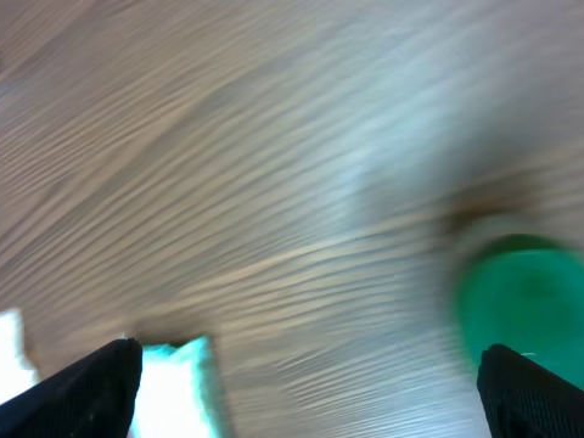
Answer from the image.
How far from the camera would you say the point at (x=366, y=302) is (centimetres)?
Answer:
Close to 25.8 cm.
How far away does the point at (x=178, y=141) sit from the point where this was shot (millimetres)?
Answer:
Around 282 mm.
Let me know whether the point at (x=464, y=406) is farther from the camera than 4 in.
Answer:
yes
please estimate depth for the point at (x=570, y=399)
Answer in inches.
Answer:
It's roughly 2.5 in from the lens.
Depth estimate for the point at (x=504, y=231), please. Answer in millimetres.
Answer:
Depth: 222 mm.
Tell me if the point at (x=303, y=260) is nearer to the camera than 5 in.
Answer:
no
